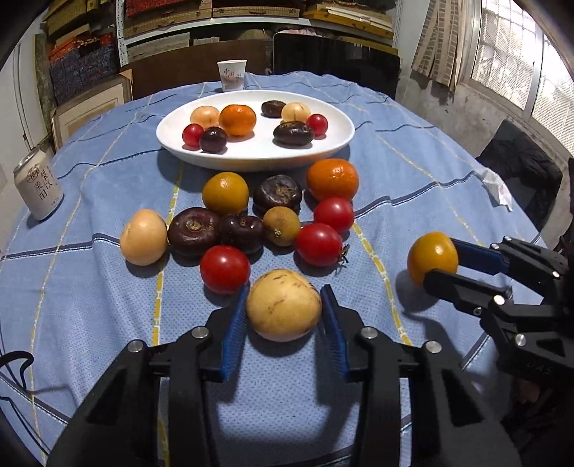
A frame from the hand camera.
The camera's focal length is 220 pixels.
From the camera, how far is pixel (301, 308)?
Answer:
Pixel (301, 308) has a depth from the camera of 9.7 centimeters.
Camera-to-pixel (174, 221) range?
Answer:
The range from the camera to pixel (174, 221) is 14.9 centimeters.
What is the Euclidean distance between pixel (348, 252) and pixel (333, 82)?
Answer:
Measured in 3D, the distance from pixel (348, 252) to pixel (333, 82) is 64.9 centimeters.
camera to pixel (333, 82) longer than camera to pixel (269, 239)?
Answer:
yes
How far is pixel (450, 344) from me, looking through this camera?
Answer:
By my estimate, pixel (450, 344) is 10.9 centimeters from the camera.
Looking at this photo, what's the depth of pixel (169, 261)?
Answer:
From the lens, pixel (169, 261) is about 14.9 centimeters away.
